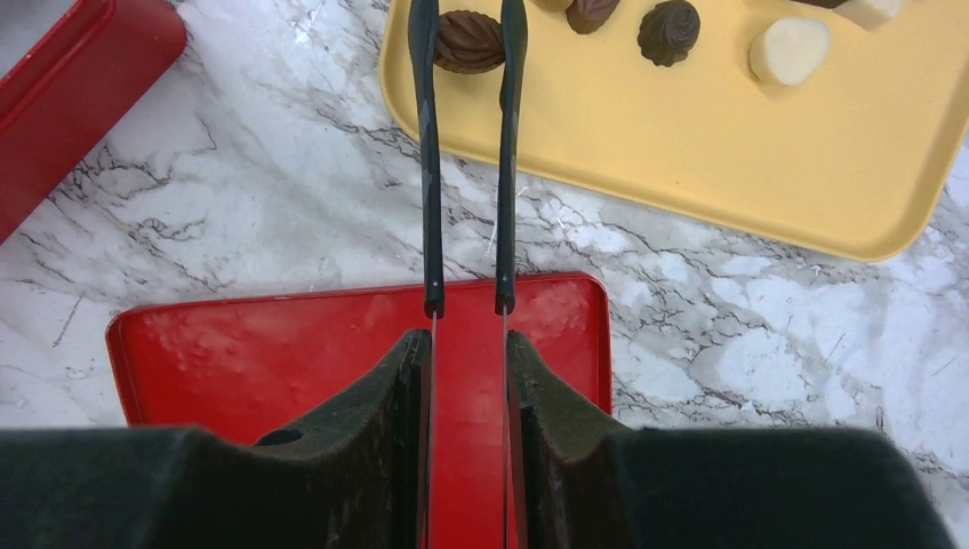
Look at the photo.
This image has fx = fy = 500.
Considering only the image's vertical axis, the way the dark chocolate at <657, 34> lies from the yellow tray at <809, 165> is up.
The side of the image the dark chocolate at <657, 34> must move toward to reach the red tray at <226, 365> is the left.
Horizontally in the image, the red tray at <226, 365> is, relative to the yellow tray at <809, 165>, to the left.
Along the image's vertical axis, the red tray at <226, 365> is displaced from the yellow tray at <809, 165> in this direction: down.
